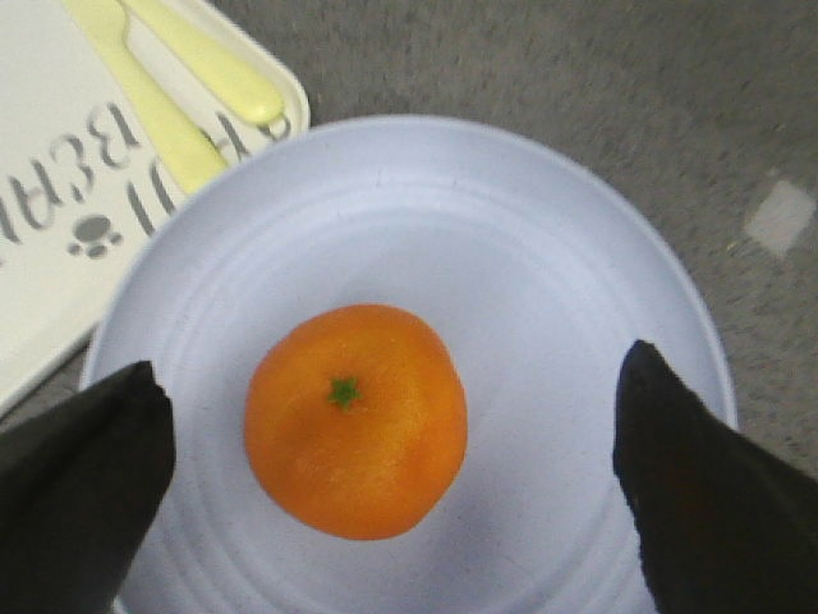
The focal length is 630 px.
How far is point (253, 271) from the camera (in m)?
0.253
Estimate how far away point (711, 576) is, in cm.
7.7
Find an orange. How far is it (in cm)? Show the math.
Position in the image: (355, 416)
Opposite edges: (355, 305), (355, 539)
Apparent size = 539 - 305 = 234 px
Actual size ≈ 7.0 cm
Distance = focal length * actual size / apparent size = 630 * 7.0 / 234 = 18.8 cm
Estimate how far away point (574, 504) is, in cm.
23.2
